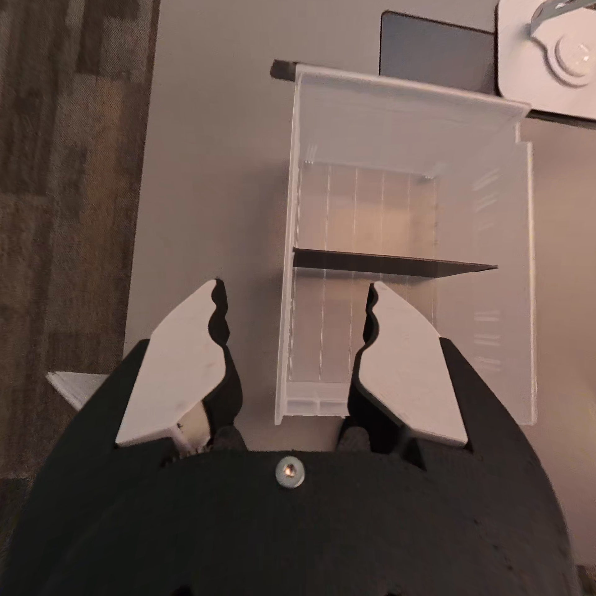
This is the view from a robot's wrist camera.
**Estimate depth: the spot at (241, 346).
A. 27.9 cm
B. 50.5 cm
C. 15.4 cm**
A.

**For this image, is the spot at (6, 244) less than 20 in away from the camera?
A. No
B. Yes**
A.

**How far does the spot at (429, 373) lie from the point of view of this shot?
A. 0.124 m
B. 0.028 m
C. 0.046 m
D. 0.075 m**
D.

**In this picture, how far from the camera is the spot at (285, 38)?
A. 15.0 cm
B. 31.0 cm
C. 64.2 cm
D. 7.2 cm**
B.

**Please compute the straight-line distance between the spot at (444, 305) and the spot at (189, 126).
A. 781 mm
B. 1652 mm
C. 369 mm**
C.

